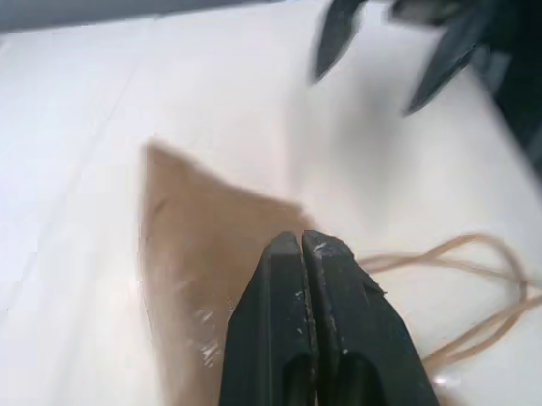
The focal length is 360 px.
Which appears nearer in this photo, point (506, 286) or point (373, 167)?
point (506, 286)

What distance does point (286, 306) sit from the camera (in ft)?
0.209

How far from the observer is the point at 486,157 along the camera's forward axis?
0.286 m

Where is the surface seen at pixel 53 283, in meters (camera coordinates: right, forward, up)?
(-0.165, 0.269, -0.061)

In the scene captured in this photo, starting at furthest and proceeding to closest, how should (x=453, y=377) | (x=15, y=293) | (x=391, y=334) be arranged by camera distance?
(x=15, y=293)
(x=453, y=377)
(x=391, y=334)

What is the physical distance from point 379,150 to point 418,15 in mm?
110

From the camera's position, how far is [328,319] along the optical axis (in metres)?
0.061

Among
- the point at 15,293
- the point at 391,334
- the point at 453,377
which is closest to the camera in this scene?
the point at 391,334

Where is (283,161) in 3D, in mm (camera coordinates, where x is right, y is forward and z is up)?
(11, 309, 36)

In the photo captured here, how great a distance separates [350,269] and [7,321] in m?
0.283

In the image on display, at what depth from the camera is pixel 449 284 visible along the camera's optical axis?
0.218 meters

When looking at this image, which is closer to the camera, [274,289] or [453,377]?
[274,289]

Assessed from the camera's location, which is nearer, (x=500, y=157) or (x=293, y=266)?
(x=293, y=266)

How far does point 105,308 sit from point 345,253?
0.736 feet

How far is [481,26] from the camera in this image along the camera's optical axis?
0.168 metres

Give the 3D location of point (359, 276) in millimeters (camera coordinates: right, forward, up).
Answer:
(18, 71, -15)

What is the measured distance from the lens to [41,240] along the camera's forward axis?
29.9cm

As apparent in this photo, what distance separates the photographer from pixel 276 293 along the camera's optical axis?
6.6 cm

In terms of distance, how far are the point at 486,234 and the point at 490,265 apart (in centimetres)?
2.4

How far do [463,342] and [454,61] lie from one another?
147 millimetres

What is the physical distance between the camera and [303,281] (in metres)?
0.070

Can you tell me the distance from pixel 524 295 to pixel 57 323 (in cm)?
30.1

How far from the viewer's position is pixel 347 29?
0.205 metres
